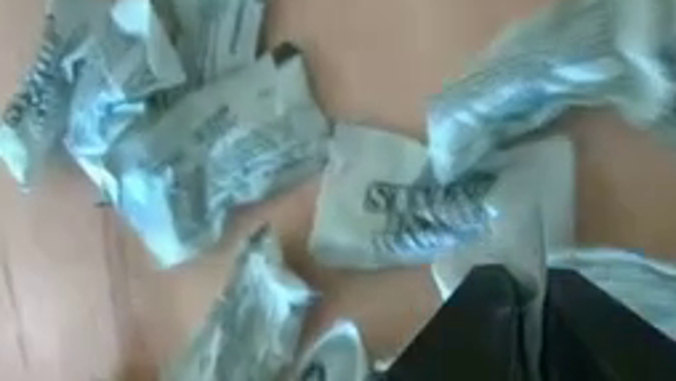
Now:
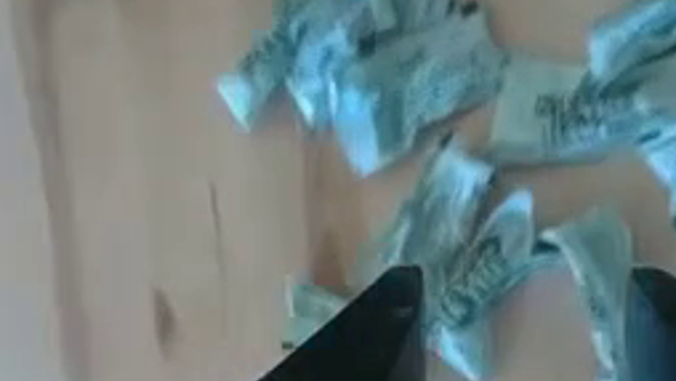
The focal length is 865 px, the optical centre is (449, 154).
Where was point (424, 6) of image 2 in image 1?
[227, 47]
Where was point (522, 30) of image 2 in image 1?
[351, 86]
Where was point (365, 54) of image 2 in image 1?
[154, 114]
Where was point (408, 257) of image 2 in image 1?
[224, 371]
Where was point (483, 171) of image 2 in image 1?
[299, 290]
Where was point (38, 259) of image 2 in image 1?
out of view
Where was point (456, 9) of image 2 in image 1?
[266, 53]
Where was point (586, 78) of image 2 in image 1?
[428, 169]
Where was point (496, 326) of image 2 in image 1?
out of view
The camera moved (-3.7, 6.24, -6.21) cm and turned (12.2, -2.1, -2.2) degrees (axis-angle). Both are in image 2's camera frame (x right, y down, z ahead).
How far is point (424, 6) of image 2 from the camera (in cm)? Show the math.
Same point in image 1: (227, 47)
Lens distortion: small
Without the rotation = (227, 47) rotated by (-12.2, 2.1, 2.2) degrees = (262, 224)
Shift in y = 224 - 6 = 218 px
Pixels from centre = 224 - 154 = 70 px
Depth = (focal length * move down - pixels from centre * move ahead) / shift = (865 * 6.24 - 70 * (-6.21)) / 218 = (5397.6 - (-434.7)) / 218 = 5832.3 / 218 = 26.8 cm
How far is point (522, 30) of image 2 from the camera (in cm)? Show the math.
Same point in image 1: (351, 86)
Lens distortion: small
Without the rotation = (351, 86) rotated by (-12.2, 2.1, 2.2) degrees = (382, 268)
Shift in y = 268 - 30 = 238 px
Pixels from centre = 268 - 154 = 114 px
Depth = (focal length * move down - pixels from centre * move ahead) / shift = (865 * 6.24 - 114 * (-6.21)) / 238 = (5397.6 - (-707.94)) / 238 = 6105.54 / 238 = 25.7 cm
